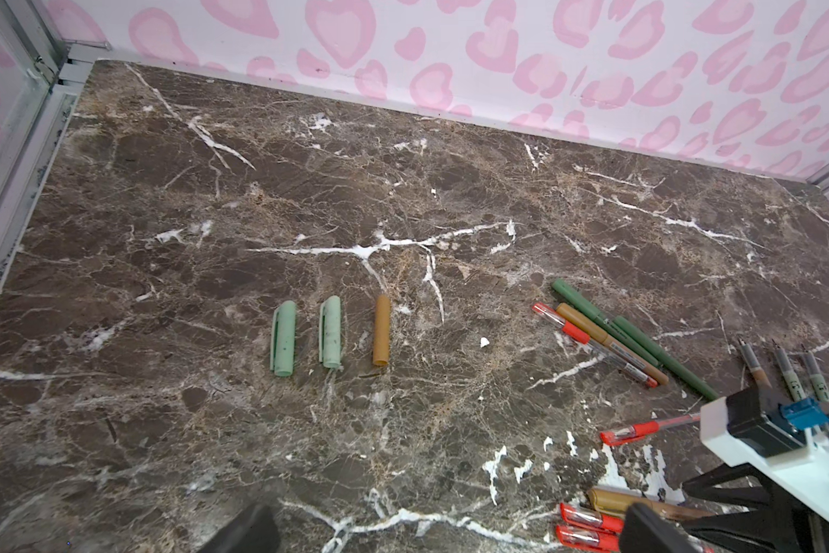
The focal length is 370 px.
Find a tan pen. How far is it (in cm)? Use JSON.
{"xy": [564, 309], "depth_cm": 38.2}
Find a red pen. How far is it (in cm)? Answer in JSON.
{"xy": [619, 435], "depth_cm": 34.3}
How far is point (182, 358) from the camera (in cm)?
27.4
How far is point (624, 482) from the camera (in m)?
0.333
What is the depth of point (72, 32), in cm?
37.5
